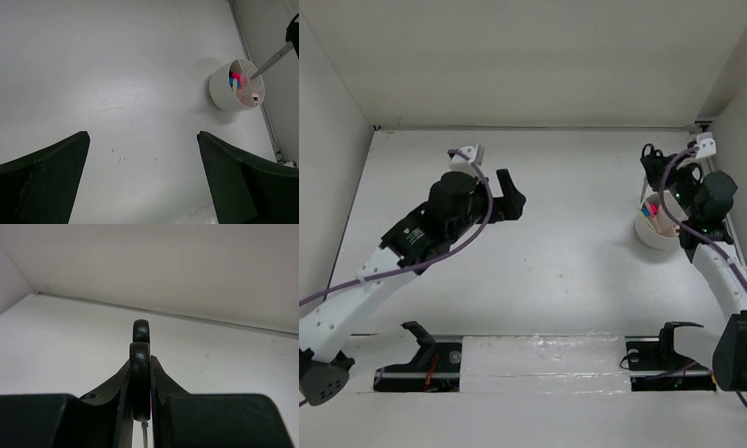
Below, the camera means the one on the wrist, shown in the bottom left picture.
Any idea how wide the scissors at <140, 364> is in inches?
0.4 inches
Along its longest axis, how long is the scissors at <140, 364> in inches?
2.5 inches
